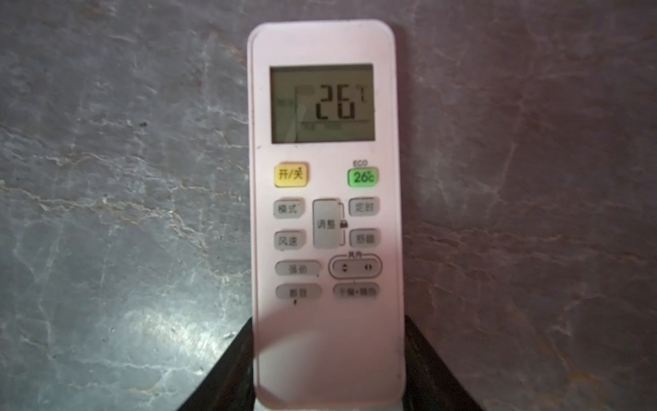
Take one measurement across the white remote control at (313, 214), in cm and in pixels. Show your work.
Physical span ≈ 5.4 cm
Edges: (251, 216), (400, 212)
Span in the image = √((400 - 251)² + (216 - 212)²) = 149 px
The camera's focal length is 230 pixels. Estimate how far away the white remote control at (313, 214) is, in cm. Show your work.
Distance = focal length · physical span / span in the image = 230 · 5.4 / 149 = 8.3 cm
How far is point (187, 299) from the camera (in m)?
0.100
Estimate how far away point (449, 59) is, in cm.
10.1
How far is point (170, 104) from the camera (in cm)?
10.2
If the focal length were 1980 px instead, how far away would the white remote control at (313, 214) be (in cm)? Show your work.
Distance = focal length · physical span / span in the image = 1980 · 5.4 / 149 = 71.8 cm
